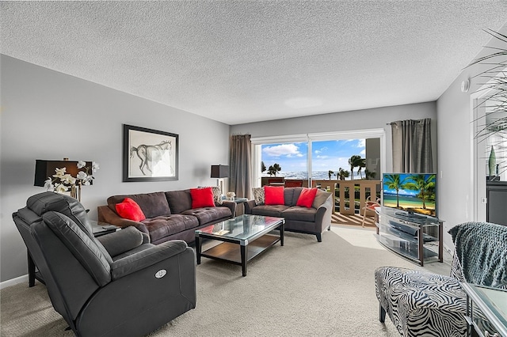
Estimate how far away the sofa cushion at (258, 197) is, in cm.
501.2
